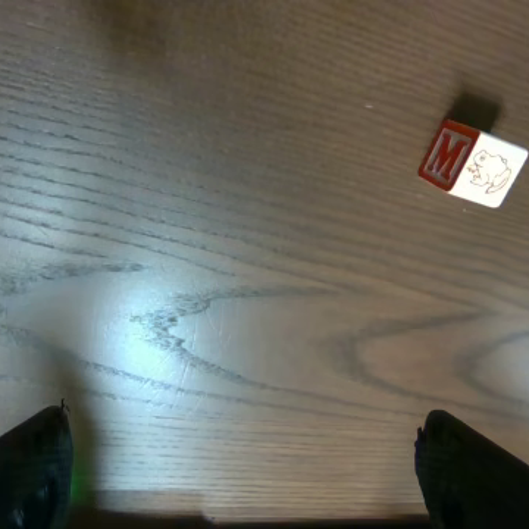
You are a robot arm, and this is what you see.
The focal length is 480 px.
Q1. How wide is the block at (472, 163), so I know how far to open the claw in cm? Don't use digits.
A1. four centimetres

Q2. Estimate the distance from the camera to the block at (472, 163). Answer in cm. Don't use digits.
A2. twenty-one centimetres

